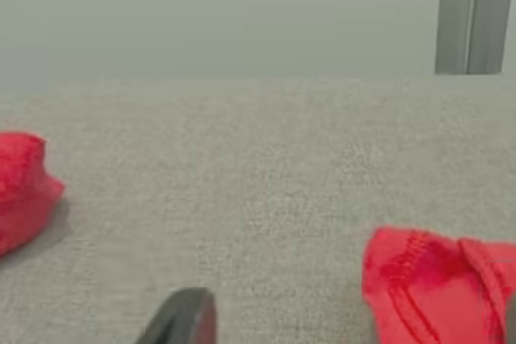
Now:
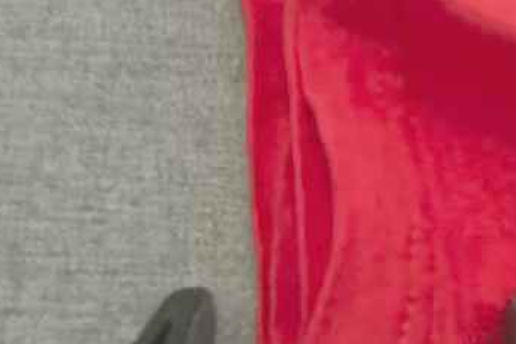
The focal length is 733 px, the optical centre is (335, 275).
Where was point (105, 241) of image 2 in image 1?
out of view
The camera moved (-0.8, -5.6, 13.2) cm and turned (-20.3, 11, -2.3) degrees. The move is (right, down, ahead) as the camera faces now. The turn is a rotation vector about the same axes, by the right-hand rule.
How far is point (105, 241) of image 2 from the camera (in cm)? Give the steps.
In image 1: out of view, so can't triangulate
Depth ~ 10.3 cm
